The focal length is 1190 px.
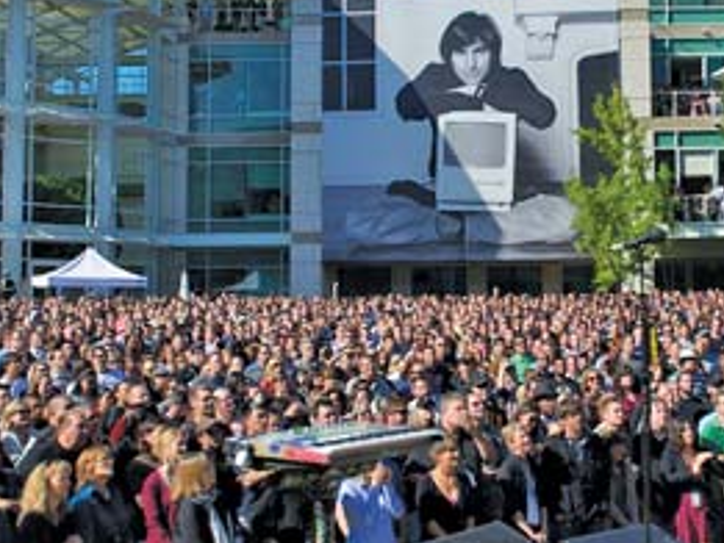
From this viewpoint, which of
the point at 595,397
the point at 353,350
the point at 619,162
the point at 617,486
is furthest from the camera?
the point at 619,162

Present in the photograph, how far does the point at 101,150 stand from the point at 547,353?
27.6 metres

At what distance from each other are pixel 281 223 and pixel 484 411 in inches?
1405

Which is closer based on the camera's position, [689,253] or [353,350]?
[353,350]

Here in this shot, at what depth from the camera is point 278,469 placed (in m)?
4.28

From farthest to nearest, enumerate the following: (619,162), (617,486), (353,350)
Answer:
1. (619,162)
2. (353,350)
3. (617,486)

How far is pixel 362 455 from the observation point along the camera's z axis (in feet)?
13.9

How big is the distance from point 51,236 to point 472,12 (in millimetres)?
17681

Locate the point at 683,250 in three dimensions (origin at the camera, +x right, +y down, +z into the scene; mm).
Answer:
(13004, -819, 46788)

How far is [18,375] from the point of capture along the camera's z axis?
598 inches

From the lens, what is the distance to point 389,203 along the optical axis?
150 feet

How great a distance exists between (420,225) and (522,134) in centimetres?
531

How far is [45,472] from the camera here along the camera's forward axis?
26.7 feet

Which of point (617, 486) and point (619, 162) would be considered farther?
point (619, 162)

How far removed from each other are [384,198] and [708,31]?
15.4m

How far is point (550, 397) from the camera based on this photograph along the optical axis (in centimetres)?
1218

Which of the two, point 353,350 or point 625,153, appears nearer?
point 353,350

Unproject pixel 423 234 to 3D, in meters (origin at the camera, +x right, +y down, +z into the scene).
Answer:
(2.37, -1.43, 45.45)

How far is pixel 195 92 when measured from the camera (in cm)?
4720

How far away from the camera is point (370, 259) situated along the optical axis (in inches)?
1802

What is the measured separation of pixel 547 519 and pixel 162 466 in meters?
2.99

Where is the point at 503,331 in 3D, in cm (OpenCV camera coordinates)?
(238, 100, 1981)

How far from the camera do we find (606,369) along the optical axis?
48.3 feet
